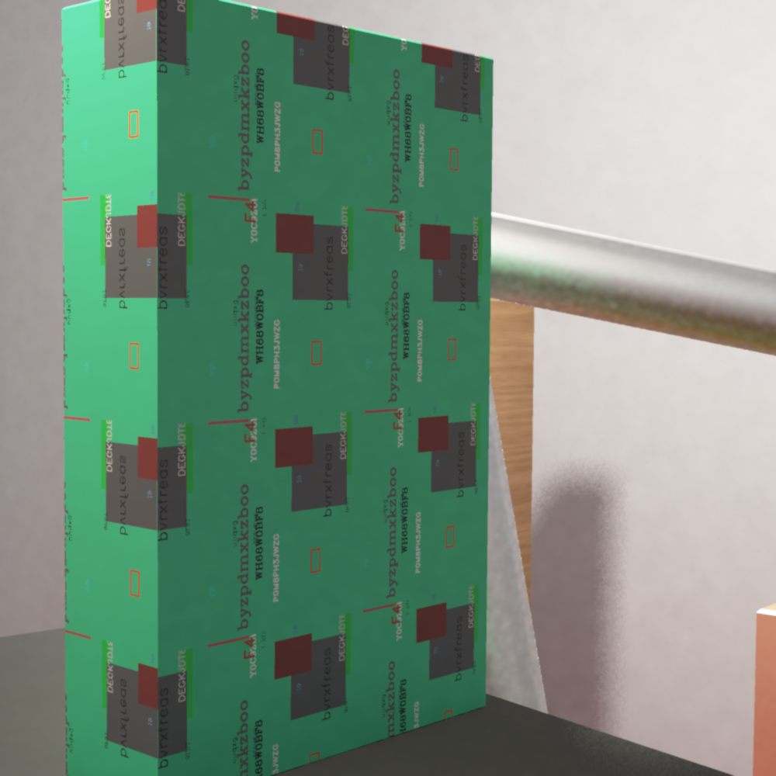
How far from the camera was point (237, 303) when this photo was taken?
519mm

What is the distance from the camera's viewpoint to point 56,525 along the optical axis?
4.436 meters

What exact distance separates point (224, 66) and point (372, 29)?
3191 millimetres

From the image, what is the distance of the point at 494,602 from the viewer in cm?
82.0

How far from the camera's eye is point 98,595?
52.3 cm

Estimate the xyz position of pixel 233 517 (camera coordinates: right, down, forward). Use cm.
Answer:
(-5.8, 4.8, 52.3)

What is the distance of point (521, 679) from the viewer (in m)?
0.823

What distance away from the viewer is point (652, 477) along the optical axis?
317.1 cm

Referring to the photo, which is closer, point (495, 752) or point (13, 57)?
point (495, 752)

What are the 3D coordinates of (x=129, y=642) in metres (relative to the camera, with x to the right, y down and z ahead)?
(-0.095, 0.093, 0.510)

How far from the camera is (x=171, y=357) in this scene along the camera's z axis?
1.634 ft

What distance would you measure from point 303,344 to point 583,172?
2.787m

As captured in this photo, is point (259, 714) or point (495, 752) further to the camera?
point (495, 752)

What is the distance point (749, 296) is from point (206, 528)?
42.2cm

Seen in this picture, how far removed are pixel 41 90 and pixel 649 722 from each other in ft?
8.800

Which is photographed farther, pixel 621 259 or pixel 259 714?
pixel 621 259

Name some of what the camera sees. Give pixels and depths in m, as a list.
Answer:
- box (270,386): 0.533 m

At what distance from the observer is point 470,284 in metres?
0.619
